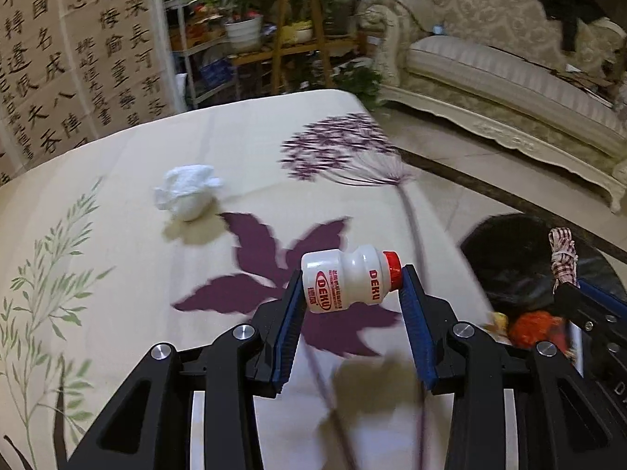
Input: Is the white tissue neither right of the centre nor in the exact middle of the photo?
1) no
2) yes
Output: 2) yes
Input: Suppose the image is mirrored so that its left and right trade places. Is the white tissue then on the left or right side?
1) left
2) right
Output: 2) right
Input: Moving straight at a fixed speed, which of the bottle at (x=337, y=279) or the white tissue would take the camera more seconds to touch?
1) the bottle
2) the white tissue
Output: 2) the white tissue
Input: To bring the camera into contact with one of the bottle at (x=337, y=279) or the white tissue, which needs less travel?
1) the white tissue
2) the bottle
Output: 2) the bottle
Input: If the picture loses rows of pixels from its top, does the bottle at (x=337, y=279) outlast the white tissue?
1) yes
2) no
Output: 1) yes
